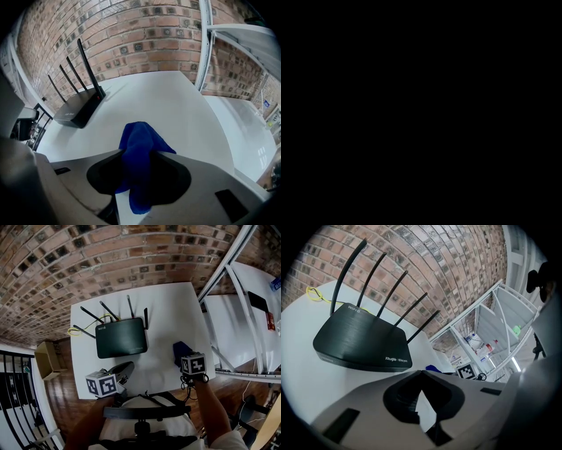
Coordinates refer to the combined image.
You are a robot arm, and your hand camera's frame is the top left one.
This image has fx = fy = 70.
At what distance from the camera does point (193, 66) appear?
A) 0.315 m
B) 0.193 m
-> A) 0.315 m
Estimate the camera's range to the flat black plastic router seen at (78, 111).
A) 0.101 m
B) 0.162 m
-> B) 0.162 m
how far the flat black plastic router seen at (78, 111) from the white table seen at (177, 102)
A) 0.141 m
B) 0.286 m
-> B) 0.286 m
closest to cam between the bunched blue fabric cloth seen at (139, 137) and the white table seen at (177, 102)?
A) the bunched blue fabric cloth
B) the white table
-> A) the bunched blue fabric cloth
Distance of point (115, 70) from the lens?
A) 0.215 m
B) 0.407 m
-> B) 0.407 m
